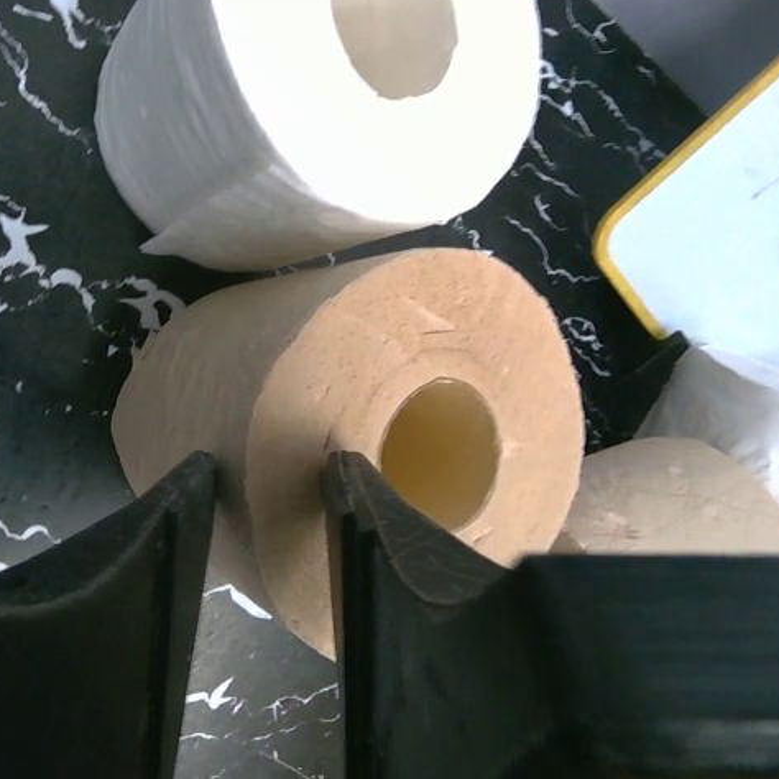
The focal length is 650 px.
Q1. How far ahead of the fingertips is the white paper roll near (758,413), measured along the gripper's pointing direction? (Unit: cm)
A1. 9.1 cm

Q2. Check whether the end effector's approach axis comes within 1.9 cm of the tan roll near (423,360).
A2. No

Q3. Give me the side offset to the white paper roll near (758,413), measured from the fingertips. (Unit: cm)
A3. Right by 21.5 cm

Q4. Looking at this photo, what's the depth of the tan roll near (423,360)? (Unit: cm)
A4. 16.1 cm

